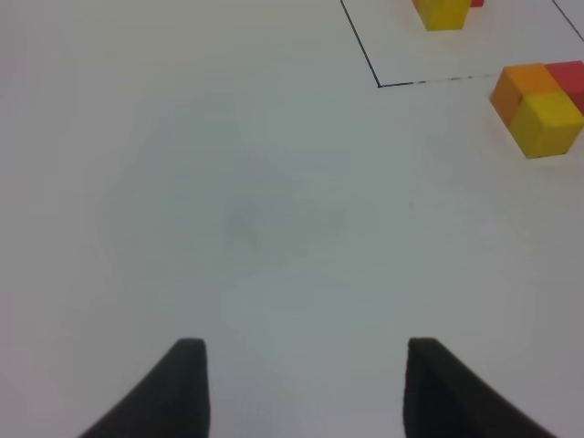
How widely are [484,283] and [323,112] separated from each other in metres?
0.22

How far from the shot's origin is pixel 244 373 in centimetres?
36.4

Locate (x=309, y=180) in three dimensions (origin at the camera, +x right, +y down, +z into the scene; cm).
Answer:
(1.1, -3.6, 47.1)

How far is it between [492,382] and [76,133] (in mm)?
390

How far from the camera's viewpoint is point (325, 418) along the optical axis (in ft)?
1.14

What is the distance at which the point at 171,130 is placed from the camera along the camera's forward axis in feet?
1.63

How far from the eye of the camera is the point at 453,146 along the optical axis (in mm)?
506

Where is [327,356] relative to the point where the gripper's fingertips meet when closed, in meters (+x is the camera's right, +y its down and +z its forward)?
(0.017, 0.060, 0.250)

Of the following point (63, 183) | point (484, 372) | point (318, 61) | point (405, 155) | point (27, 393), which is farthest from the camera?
point (318, 61)

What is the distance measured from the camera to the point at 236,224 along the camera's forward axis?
438 mm

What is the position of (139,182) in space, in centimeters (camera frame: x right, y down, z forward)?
(-13.0, -3.3, 45.9)

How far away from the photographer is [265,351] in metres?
0.37

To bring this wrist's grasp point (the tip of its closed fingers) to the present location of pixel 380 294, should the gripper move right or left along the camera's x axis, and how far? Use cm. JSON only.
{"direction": "right", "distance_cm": 5.8}

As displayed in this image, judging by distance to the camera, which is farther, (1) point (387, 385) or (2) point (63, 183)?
(2) point (63, 183)

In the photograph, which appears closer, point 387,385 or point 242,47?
point 387,385

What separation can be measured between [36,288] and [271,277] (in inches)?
6.53

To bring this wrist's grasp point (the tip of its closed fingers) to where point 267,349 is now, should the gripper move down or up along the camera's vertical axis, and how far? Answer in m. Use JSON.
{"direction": "down", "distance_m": 0.056}

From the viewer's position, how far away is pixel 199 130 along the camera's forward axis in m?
0.50

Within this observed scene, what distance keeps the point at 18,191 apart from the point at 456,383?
43.2 cm

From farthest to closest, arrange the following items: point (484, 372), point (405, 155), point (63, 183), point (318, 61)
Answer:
point (318, 61), point (405, 155), point (63, 183), point (484, 372)

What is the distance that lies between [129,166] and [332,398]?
256 mm

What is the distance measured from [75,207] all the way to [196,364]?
368mm

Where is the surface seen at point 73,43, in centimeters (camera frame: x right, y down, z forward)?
(-22.6, -18.1, 56.4)

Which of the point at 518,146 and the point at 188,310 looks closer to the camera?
the point at 188,310

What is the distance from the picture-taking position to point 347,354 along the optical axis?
376 mm

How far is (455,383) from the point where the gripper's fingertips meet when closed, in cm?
3.6

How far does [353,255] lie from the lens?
42.6 centimetres
